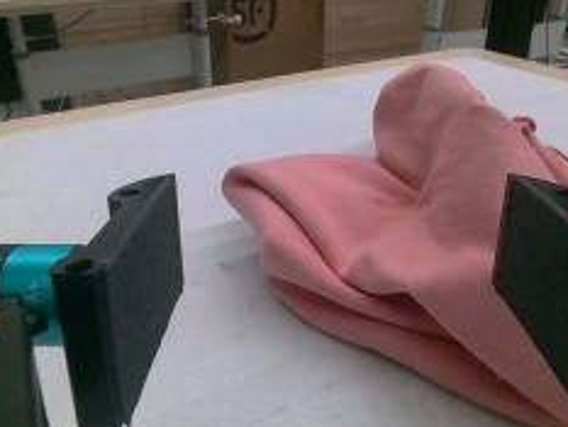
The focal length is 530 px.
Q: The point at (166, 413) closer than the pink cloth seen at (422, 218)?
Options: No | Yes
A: Yes
